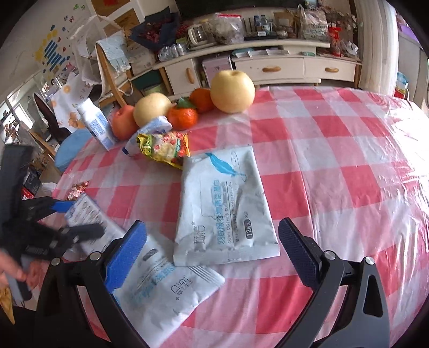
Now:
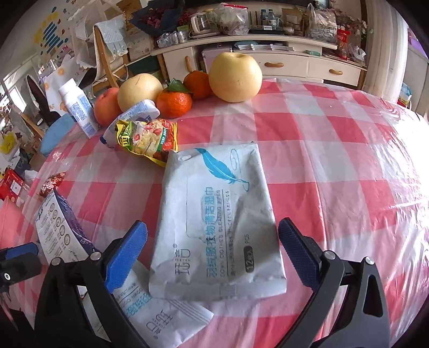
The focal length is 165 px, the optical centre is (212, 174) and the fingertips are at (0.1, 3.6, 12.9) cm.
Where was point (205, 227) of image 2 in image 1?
[214, 208]
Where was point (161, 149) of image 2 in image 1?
[177, 155]
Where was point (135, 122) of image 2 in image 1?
[154, 135]
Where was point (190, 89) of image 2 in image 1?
[195, 104]
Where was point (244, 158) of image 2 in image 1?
[242, 157]
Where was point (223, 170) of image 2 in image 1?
[226, 167]
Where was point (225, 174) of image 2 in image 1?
[227, 170]
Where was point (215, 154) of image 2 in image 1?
[219, 156]
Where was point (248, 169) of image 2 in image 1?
[245, 165]
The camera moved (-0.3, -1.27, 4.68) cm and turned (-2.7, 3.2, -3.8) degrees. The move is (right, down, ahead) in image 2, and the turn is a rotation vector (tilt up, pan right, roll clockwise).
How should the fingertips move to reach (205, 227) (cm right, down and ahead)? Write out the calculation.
Same point in image 1: (214, 208)
Lens distortion: small
With the camera's turn undone = (214, 208) rotated by (2.7, -3.2, 3.8) degrees = (203, 200)
Disparity in y = 200 − 227 = -27 px
Pixels from centre = 200 − 174 = 26 px
Depth = (focal length × move down − pixels from centre × move ahead) / disparity = (165 × (-1.27) − 26 × 4.68) / (-27) = (-209.55 − 121.68) / (-27) = -331.23 / (-27) = 12.3 cm
Right of the camera ≈ -0.5 cm
Down from the camera ≈ 4.1 cm
From the fingertips = (right, down, depth) − fingertips = (-0.5, 4.1, 12.3) − (0.1, 3.6, 12.9) = (-0.6, 0.5, -0.6) cm
Is that point where the fingertips would close? yes
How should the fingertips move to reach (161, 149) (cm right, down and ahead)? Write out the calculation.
Same point in image 1: (177, 155)
Lens distortion: small
With the camera's turn undone = (177, 155) rotated by (2.7, -3.2, 3.8) degrees = (169, 144)
Disparity in x = 169 − 161 = 8 px, too small to triangulate
Depth ≈ 16.7 cm
Right of the camera ≈ -5.3 cm
Down from the camera ≈ -2.6 cm
From the fingertips = (right, down, depth) − fingertips = (-5.3, -2.6, 16.7) − (0.1, 3.6, 12.9) = (-5.4, -6.2, 3.8) cm
Is that point where the fingertips would close? no
